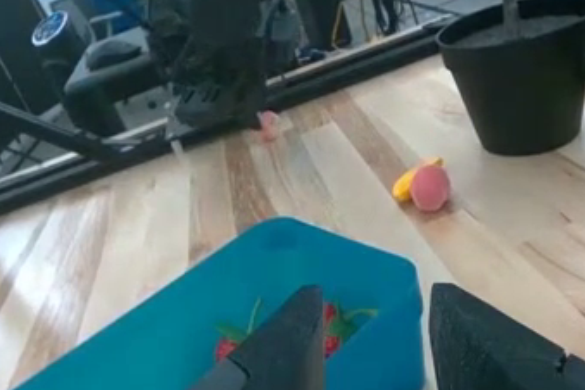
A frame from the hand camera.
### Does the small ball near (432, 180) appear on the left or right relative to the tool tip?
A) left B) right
B

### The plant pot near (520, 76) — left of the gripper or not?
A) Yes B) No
B

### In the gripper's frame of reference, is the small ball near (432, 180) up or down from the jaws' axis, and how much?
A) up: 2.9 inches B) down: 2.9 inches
B

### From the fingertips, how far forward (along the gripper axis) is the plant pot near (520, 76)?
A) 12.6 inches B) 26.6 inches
A

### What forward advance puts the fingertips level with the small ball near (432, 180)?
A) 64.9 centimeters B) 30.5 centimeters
B

